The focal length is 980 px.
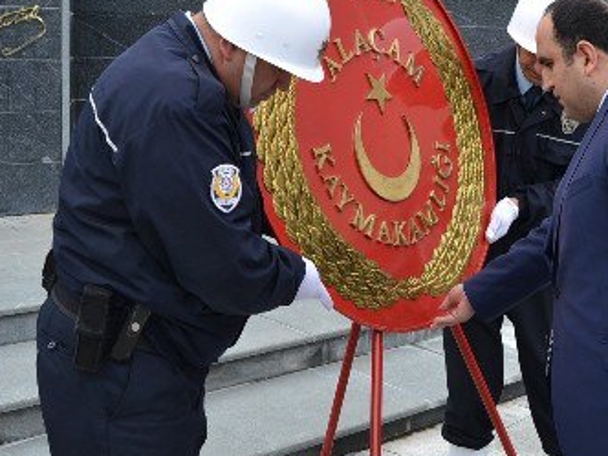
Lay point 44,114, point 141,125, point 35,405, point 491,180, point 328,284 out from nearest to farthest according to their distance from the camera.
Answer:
1. point 141,125
2. point 328,284
3. point 491,180
4. point 35,405
5. point 44,114

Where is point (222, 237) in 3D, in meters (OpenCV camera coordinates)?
(-0.17, 0.02, 2.04)

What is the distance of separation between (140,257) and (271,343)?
268cm

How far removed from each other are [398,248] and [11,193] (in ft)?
15.1

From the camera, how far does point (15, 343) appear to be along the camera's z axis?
4.62 meters

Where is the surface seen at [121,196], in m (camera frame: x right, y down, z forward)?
(-0.38, -0.07, 2.10)

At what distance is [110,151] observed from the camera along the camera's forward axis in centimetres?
208

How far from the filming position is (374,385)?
9.36 ft

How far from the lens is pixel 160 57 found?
6.86 feet

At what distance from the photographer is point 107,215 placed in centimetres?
212

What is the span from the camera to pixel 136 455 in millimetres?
2195

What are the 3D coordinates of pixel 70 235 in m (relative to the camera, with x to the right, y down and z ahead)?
(-0.51, 0.02, 2.20)

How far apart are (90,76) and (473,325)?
4796mm

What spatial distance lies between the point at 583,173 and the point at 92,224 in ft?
3.51

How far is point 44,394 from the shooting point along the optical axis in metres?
2.29

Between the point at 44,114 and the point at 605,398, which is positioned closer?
the point at 605,398

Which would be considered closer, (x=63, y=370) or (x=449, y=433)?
(x=63, y=370)

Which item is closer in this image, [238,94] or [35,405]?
[238,94]

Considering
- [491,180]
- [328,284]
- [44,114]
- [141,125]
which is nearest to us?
[141,125]

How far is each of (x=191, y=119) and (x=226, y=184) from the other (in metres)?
0.15

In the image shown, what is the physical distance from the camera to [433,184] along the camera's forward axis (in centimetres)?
300

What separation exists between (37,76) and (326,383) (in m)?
3.36

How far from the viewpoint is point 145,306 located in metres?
2.14
